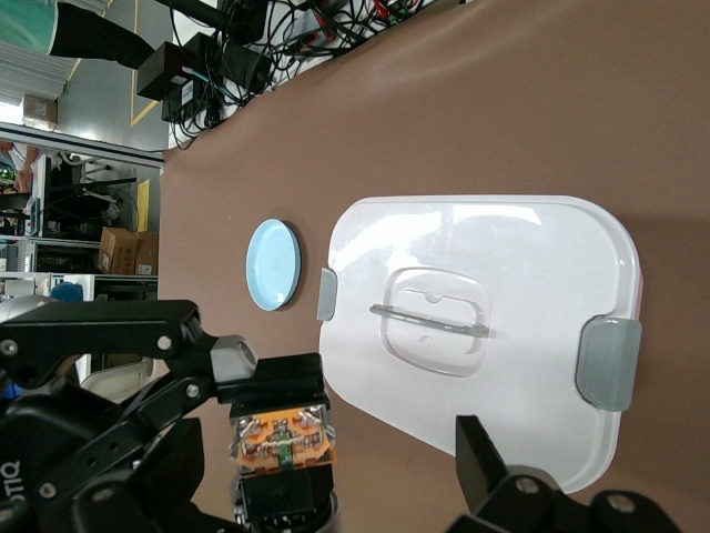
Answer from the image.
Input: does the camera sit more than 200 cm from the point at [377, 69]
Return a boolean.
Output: false
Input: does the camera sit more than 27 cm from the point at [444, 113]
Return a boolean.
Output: true
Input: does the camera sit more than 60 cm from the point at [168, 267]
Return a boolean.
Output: true
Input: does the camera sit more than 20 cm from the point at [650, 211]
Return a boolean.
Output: true
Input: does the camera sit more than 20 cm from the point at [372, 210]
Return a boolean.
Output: true
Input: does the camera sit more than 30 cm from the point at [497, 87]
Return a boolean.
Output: true
